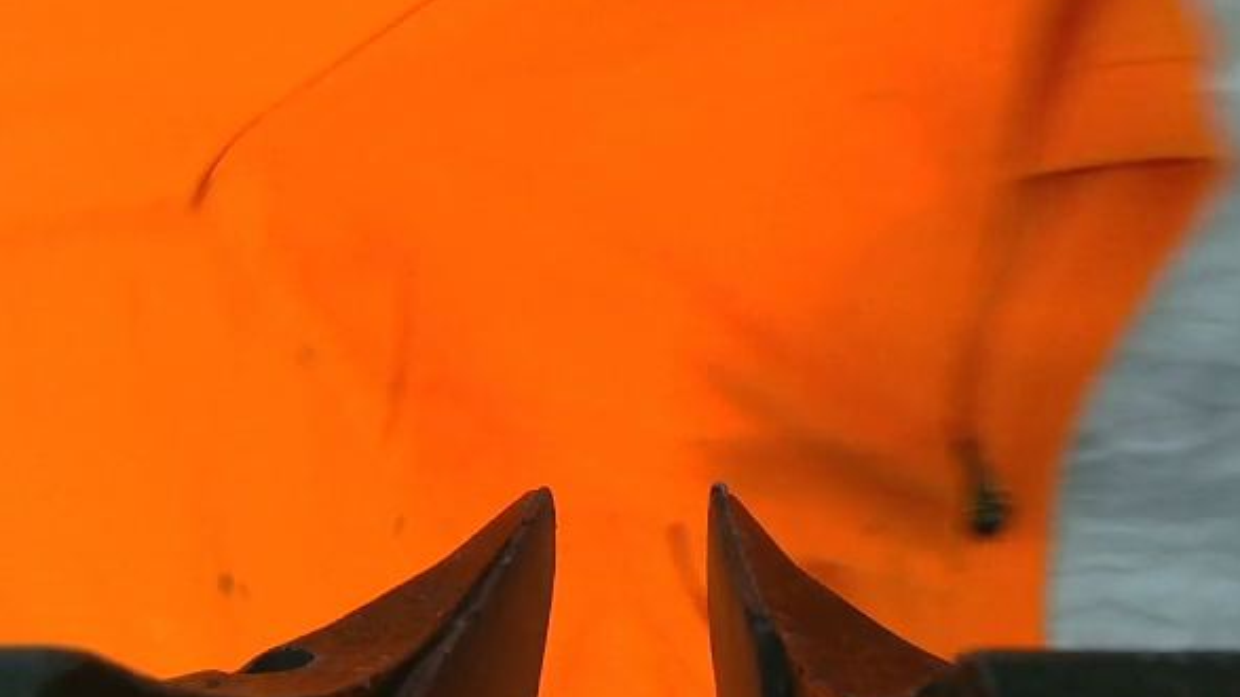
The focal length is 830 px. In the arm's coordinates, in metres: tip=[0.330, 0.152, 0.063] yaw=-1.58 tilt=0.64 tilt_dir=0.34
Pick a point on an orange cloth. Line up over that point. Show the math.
Orange cloth: pixel (613, 205)
Spot straight below the gripper: (687, 434)
Offset right in the picture ~ -0.016 m
Offset up in the picture ~ 0.052 m
Picture right, in the arm's axes = (cos(yaw), sin(yaw)) = (cos(-1.58), sin(-1.58)) = (-0.009, -1.000)
Picture up, in the arm's axes = (-sin(yaw), cos(yaw)) = (1.000, -0.009)
Move = offset right * picture right + offset up * picture up = -0.016 * (-0.009, -1.000) + 0.052 * (1.000, -0.009) = (0.052, 0.016) m
New position = tip + move = (0.330, 0.152) + (0.052, 0.016) = (0.382, 0.168) m
Distance to move = sqrt(0.052**2 + 0.016**2) = 0.054 m
Lined up before the move (within 0.02 m)? 0.054 >= 0.02, so no
